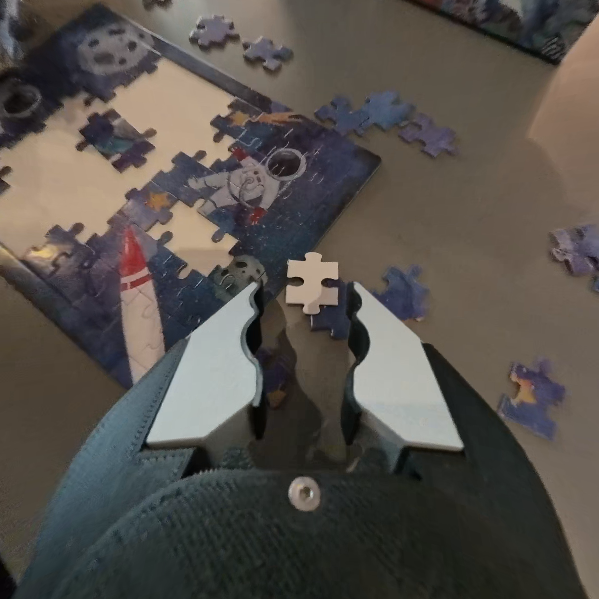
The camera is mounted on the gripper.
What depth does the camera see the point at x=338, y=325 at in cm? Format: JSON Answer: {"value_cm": 15.8}
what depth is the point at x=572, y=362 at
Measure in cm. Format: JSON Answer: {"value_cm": 14.4}
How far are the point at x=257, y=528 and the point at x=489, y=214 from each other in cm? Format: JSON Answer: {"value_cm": 20.6}
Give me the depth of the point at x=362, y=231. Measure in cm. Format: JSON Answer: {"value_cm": 17.6}
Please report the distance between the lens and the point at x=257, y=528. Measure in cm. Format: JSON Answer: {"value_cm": 4.5}
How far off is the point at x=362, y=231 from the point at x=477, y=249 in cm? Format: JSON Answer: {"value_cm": 7.2}
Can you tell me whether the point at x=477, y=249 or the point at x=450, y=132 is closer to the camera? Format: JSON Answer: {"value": "point at x=477, y=249"}
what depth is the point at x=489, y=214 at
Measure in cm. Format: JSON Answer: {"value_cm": 17.4}
